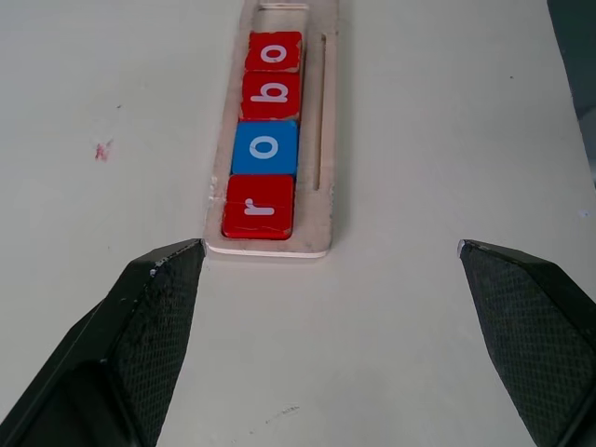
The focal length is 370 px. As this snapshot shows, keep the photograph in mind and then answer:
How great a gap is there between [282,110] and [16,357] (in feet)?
0.556

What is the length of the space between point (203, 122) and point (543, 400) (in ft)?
0.619

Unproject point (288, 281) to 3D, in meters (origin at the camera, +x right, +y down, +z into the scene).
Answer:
(-0.004, 0.026, 0.170)

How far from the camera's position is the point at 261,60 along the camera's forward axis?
0.671 ft

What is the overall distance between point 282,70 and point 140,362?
176 mm

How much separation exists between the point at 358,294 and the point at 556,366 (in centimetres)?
10.3

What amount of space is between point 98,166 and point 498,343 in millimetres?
198

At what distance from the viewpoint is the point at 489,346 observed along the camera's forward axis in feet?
0.293

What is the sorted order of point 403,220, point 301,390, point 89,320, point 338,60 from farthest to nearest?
1. point 338,60
2. point 403,220
3. point 301,390
4. point 89,320

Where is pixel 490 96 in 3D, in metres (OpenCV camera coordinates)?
(0.108, -0.072, 0.204)

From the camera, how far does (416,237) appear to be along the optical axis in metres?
0.176

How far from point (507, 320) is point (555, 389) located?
17mm

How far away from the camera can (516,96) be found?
203 millimetres

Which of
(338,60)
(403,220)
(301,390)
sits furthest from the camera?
(338,60)

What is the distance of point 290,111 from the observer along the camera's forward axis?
0.632 ft

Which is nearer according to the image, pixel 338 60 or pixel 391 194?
pixel 391 194

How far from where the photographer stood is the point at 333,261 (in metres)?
0.173

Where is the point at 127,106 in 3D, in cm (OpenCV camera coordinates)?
(-9.7, -6.8, 20.8)

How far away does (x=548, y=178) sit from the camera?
185 mm

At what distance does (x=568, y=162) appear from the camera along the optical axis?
0.616 ft

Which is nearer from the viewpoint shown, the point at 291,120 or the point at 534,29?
the point at 291,120

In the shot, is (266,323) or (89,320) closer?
(89,320)

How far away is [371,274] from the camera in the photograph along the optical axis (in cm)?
17.0
